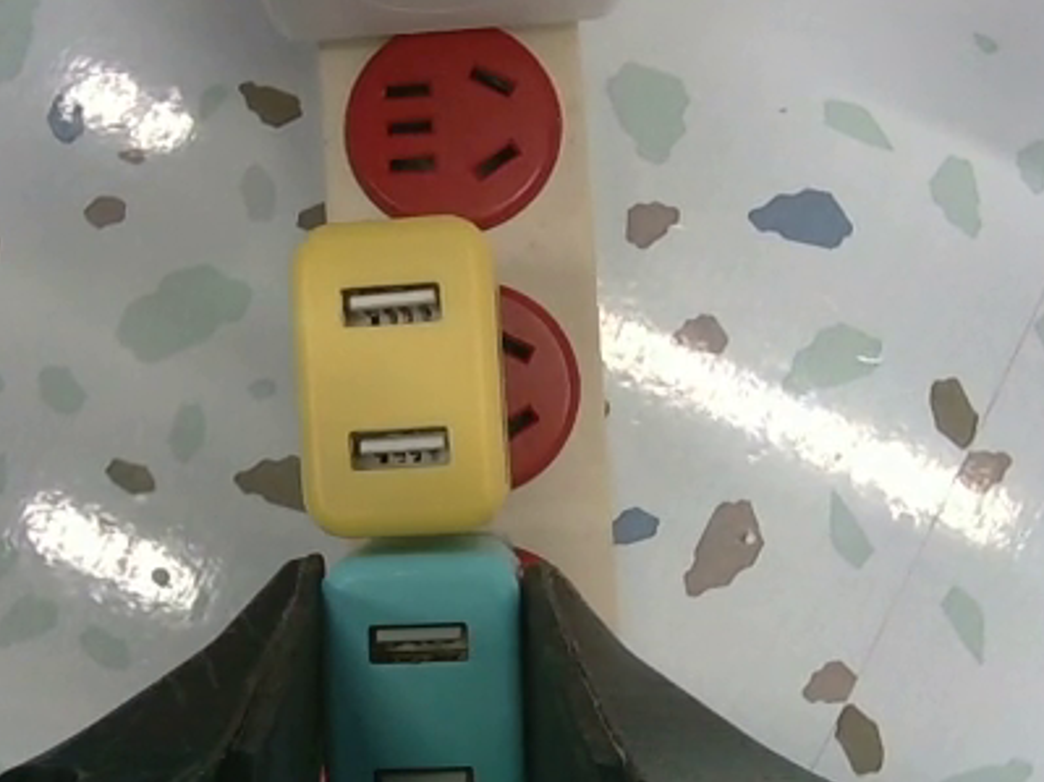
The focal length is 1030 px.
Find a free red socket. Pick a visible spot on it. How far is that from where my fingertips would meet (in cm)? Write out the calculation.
Where the fingertips would meet: at (424, 592), depth ≈ 14.9 cm
Free red socket: at (451, 119), depth ≈ 17.2 cm
Forward = object depth - fingertip depth = 17.2 - 14.9 = 2.3 cm
Right of the fingertips ≈ 0.4 cm
Down from the fingertips ≈ -7.6 cm
Total distance = √(forward² + right² + down²) = √(2.3² + 0.4² + (-7.6)²) = 8.0 cm
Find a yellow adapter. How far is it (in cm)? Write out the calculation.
Pixel: (393, 296)
Opposite edges: (390, 222), (409, 535)
Span in pixels = √((409 - 390)² + (535 - 222)²) = 314 px
Actual span ≈ 3.9 cm
Distance from the camera = focal length · actual span / span in pixels = 1030 · 3.9 / 314 = 12.8 cm
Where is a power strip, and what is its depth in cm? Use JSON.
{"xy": [556, 516], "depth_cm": 17.4}
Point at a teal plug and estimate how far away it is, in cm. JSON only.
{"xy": [422, 610], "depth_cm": 12.8}
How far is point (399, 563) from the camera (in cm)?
12.9
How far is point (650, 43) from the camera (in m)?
0.20
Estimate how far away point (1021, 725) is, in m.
0.20
